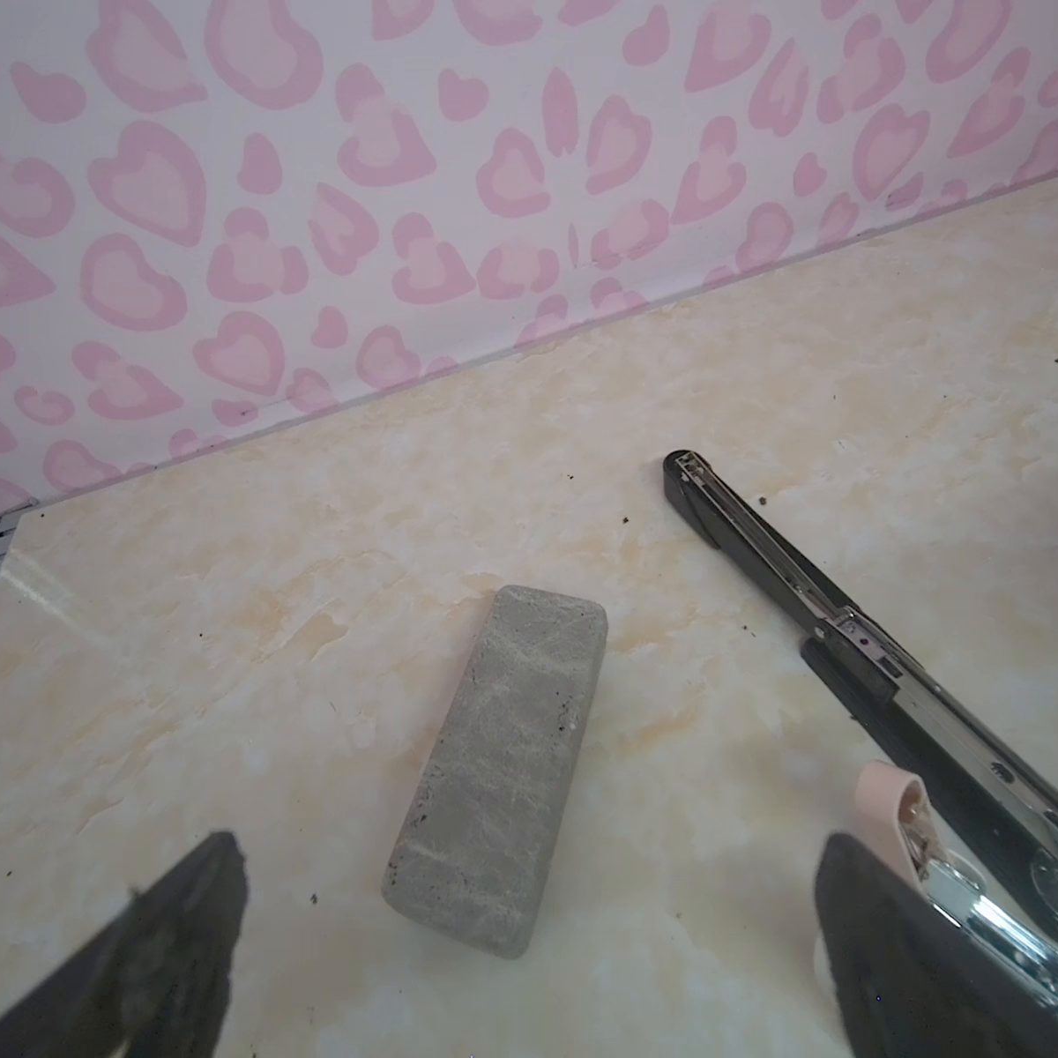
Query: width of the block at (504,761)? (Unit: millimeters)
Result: I'd put it at 68 mm.
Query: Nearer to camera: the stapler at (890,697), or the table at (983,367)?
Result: The stapler is nearer the lens.
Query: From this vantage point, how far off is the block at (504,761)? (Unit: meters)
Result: 0.283 m from the camera.
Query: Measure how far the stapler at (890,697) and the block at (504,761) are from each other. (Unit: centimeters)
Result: 18.7 cm
